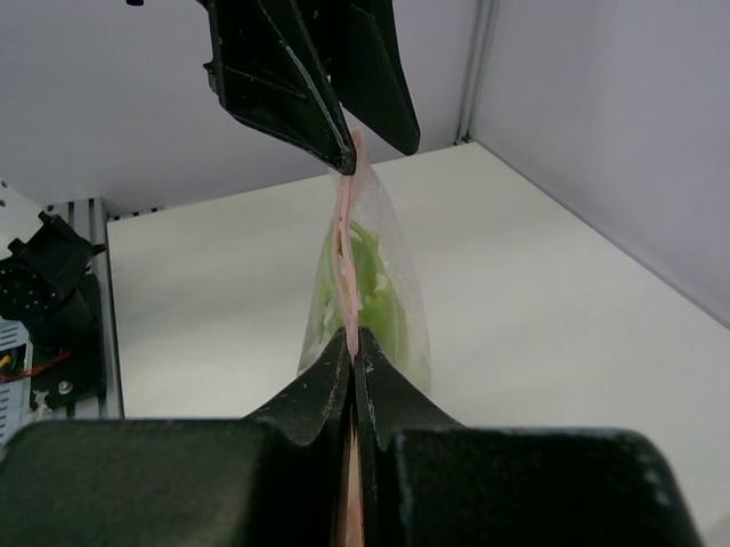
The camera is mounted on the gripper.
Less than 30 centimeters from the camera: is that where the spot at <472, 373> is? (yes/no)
No
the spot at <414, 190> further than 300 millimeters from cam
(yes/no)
Yes
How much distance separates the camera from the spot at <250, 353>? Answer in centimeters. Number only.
51.9
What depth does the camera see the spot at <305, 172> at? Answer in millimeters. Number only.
883
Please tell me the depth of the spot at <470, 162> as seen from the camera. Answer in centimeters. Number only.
86.5
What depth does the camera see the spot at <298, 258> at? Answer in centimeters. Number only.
64.4
